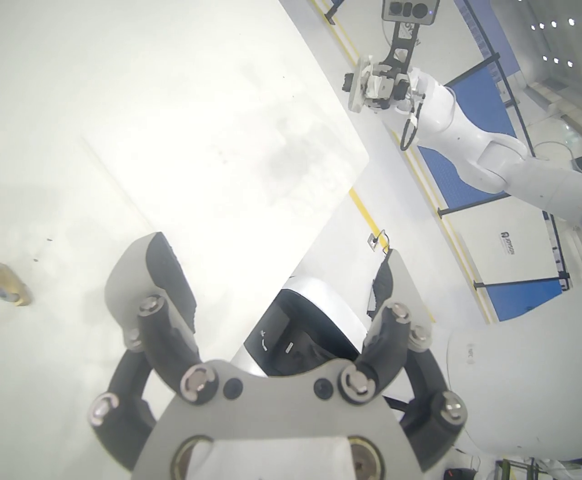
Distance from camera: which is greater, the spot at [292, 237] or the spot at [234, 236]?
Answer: spot at [292, 237]
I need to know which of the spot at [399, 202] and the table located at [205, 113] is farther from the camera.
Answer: spot at [399, 202]
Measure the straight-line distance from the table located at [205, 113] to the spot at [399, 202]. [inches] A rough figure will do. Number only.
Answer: 98
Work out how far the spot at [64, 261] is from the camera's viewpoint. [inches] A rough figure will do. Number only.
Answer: 8
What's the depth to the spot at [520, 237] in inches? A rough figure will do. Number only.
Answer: 105
